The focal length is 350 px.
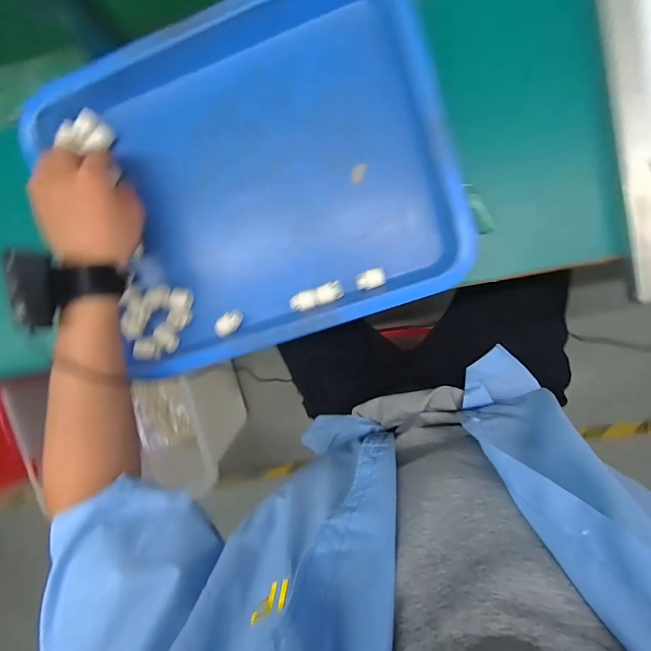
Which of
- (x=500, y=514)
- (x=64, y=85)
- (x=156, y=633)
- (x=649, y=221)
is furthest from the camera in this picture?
(x=64, y=85)

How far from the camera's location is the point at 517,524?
0.246 metres

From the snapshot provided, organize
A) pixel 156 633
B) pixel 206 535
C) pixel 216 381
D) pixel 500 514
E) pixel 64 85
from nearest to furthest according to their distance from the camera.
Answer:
1. pixel 156 633
2. pixel 500 514
3. pixel 206 535
4. pixel 64 85
5. pixel 216 381

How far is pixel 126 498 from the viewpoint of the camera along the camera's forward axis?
0.314 m

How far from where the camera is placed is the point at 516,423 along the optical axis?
388 mm

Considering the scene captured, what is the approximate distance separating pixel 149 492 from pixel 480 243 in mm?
524

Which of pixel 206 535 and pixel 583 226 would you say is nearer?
pixel 206 535

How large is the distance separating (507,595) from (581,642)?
0.114 feet

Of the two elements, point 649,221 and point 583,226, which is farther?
point 583,226

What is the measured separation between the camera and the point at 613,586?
0.637ft

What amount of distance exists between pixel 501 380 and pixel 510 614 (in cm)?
39.2

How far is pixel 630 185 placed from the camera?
13.71 inches

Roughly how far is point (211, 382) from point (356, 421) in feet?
2.202

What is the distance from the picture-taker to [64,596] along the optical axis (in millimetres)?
264

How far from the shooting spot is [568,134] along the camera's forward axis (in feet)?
1.335

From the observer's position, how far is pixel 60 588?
268 mm

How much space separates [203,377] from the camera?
107.4cm

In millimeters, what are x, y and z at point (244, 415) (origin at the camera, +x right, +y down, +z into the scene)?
(-269, 298, 1165)

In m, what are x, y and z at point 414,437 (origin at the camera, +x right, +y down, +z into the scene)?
(0.107, 0.134, 0.422)

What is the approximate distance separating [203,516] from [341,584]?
6.20 inches

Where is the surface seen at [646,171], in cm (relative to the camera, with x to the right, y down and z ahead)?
(31.2, -15.0, 34.1)

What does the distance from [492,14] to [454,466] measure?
1.724 feet

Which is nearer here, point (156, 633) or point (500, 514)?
point (156, 633)
